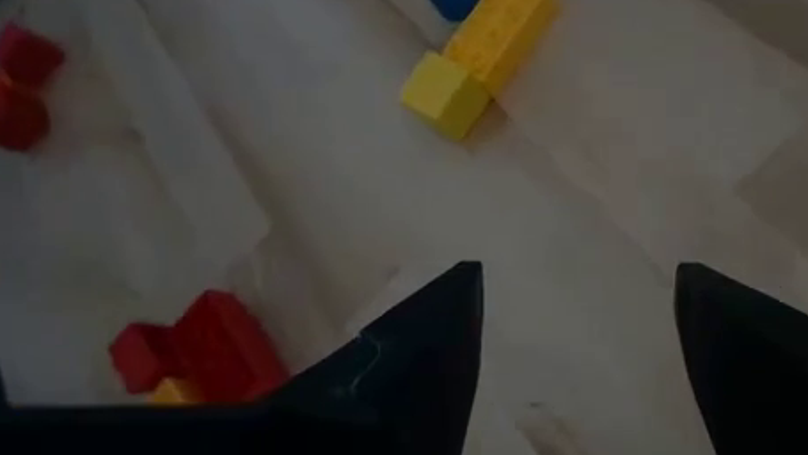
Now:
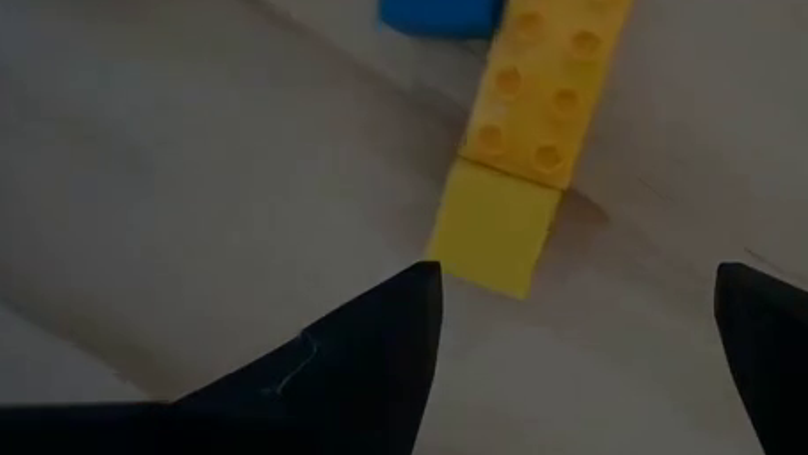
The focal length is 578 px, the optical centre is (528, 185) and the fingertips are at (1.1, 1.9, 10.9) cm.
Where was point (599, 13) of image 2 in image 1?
[524, 0]
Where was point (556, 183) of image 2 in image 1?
[476, 72]
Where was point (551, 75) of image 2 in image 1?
[491, 23]
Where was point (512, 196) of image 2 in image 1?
[448, 65]
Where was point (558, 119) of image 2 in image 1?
[488, 42]
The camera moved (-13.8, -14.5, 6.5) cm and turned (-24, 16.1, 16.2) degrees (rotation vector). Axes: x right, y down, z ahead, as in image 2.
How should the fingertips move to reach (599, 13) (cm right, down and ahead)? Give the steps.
Match in image 1: (524, 0)
Lens distortion: small
Corrected for the turn = (524, 0) rotated by (24, -16.1, -16.2) degrees = (216, -314)
Disparity in x = 216 - 599 = -383 px
Pixels from centre = 216 - 528 = -312 px
Depth = (focal length × move right - pixels from centre × move ahead) / disparity = (578 × (-13.8) - (-312) × 6.5) / (-383) = (-7976.4 - (-2028)) / (-383) = -5948.4 / (-383) = 15.5 cm
Right of the camera = (x - centre x) × depth / focal length = (599 - 528) × 15.5 / 578 = 1.9 cm
Down from the camera = (y - centre y) × depth / focal length = (13 - 185) × 15.5 / 578 = -4.6 cm
From the fingertips = (right, down, depth) - fingertips = (1.9, -4.6, 15.5) - (1.1, 1.9, 10.9) = (0.8, -6.5, 4.6) cm
Would closing now pinch that exact spot? no
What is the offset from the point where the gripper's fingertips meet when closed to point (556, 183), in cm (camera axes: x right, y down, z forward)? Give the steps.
Match in image 1: (476, 72)
Lens distortion: small
Corrected for the turn = (476, 72) rotated by (24, -16.1, -16.2) degrees = (193, -189)
Disparity in y = -189 - 183 = -372 px
Pixels from centre = -189 - 185 = -374 px
Depth = (focal length × move down - pixels from centre × move ahead) / disparity = (578 × (-14.5) - (-374) × 6.5) / (-372) = (-8381 - (-2431)) / (-372) = -5950 / (-372) = 16.0 cm
Right of the camera = (x - centre x) × depth / focal length = (556 - 528) × 16.0 / 578 = 0.8 cm
Down from the camera = (y - centre y) × depth / focal length = (183 - 185) × 16.0 / 578 = -0.1 cm
From the fingertips = (right, down, depth) - fingertips = (0.8, -0.1, 16.0) - (1.1, 1.9, 10.9) = (-0.3, -2.0, 5.1) cm
Would closing now pinch that exact spot? no
